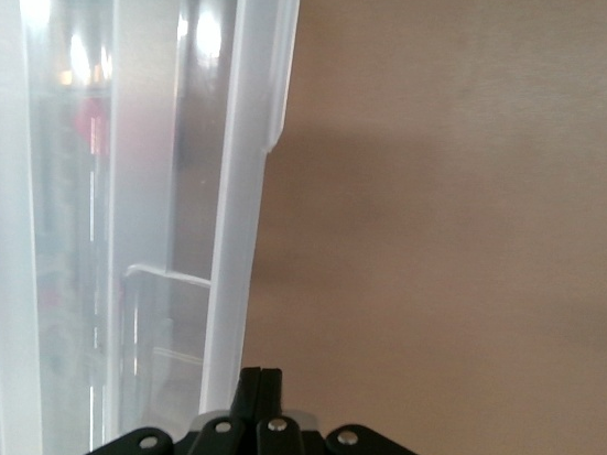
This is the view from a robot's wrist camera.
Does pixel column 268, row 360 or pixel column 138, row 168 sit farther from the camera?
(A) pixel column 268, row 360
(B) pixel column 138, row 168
A
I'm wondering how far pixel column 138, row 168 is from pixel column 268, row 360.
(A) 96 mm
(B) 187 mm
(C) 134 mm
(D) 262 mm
B
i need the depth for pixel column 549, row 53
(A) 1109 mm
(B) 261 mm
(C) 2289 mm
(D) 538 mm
B
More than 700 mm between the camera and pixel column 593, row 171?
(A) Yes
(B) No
B
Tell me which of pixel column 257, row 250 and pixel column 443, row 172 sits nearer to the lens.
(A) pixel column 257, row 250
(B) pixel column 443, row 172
B
